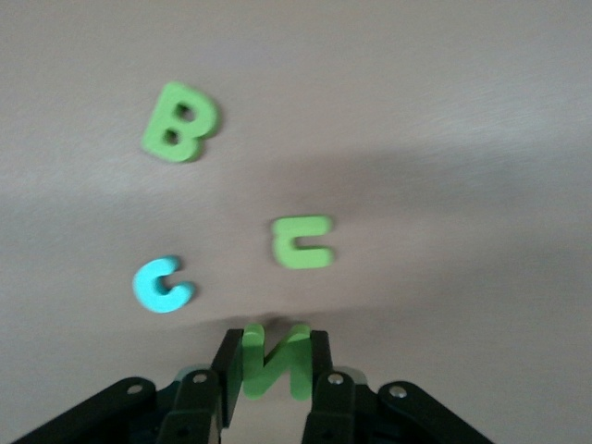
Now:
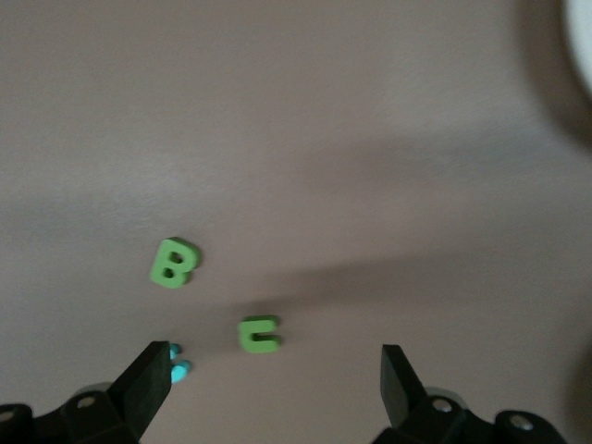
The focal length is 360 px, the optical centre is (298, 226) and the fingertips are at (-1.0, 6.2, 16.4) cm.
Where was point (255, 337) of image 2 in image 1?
[299, 244]
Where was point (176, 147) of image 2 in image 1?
out of view
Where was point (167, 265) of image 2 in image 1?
[171, 123]
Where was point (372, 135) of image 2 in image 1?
out of view
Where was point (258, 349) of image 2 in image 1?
[302, 262]
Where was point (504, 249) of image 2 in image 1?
out of view
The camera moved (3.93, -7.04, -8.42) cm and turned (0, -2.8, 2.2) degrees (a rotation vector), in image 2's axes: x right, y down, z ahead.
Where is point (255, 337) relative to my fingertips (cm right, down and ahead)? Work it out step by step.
Match in image 1: (299, 244)
Lens distortion: small
With the camera's turn undone = (299, 244) rotated by (0, 2.8, -2.2) degrees = (317, 244)
Disparity in y = 244 - 337 = -93 px
Pixels from centre = 244 - 226 = 18 px
Depth = (focal length * move down - pixels from centre * move ahead) / disparity = (360 * (-7.04) - 18 * (-8.42)) / (-93) = (-2534.4 - (-151.56)) / (-93) = -2382.84 / (-93) = 25.6 cm
Right of the camera = (x - centre x) * depth / focal length = (255 - 298) * 25.6 / 360 = -3.1 cm
Down from the camera = (y - centre y) * depth / focal length = (337 - 226) * 25.6 / 360 = 7.9 cm
From the fingertips = (right, down, depth) - fingertips = (-3.1, 7.9, 25.6) - (-1.0, 6.2, 16.4) = (-2.1, 1.7, 9.2) cm
Between the fingers? no
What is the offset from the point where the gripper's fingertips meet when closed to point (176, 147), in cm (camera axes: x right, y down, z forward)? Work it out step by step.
Match in image 1: out of view, so can't triangulate
Estimated depth ≈ 23.7 cm
Right of the camera = (x - centre x) * depth / focal length = (176 - 298) * 23.7 / 360 = -8.0 cm
Down from the camera = (y - centre y) * depth / focal length = (147 - 226) * 23.7 / 360 = -5.2 cm
From the fingertips = (right, down, depth) - fingertips = (-8.0, -5.2, 23.7) - (-1.0, 6.2, 16.4) = (-7.0, -11.4, 7.3) cm
Between the fingers? no
